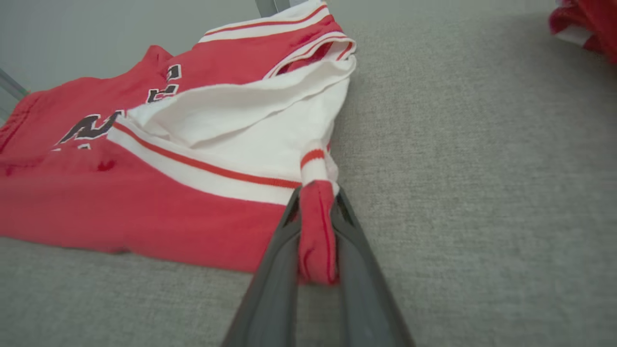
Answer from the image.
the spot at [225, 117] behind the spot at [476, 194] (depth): 48 millimetres.
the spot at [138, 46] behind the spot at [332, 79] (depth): 495 millimetres.
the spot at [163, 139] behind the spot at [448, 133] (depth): 25 millimetres.
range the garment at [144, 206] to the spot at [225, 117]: 65 millimetres.
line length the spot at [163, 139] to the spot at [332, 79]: 105 millimetres.
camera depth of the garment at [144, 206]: 122 millimetres.
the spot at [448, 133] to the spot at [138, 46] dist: 818 millimetres.
